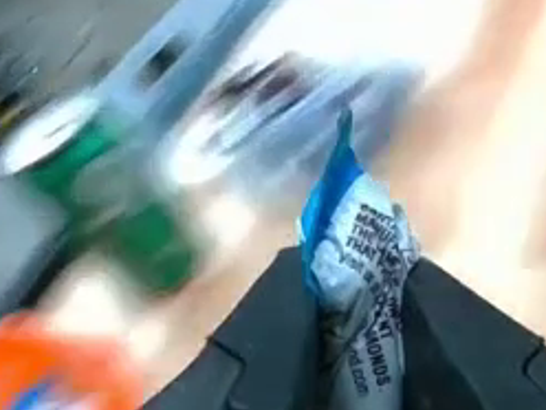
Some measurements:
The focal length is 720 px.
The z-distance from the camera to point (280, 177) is 0.436 m.
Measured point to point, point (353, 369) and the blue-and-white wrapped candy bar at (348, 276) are 0.012 m apart.
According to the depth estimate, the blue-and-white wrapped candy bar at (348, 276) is 0.098 m from the camera.
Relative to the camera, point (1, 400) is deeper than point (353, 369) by 0.306 m.
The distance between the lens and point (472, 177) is 0.391 m.
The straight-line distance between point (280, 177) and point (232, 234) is 0.050 m.
